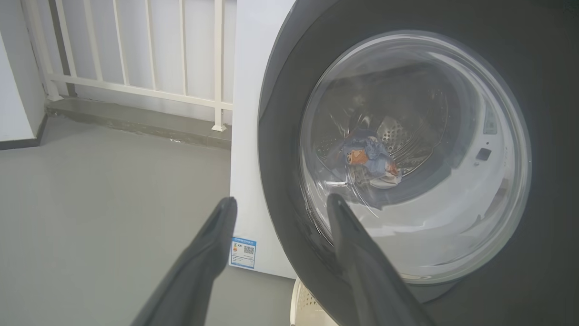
Is the white railing located at x=126, y=83 less than 300 centimeters away from where the picture was taken?
Yes
What's the depth to the point at x=55, y=228?
69.3 centimeters, roughly.
Does the point at x=393, y=161 or the point at x=438, y=76 sit farther from the camera?
The point at x=393, y=161 is the farther one.
How far are the point at x=365, y=202 and the white railing located at x=126, y=83 from each other?
About 151.0 centimeters.
camera to the point at x=468, y=23 longer than camera to the point at x=184, y=178?
No
Which one's further back, the point at x=187, y=162 or the point at x=365, y=202?
The point at x=187, y=162, it's more distant.
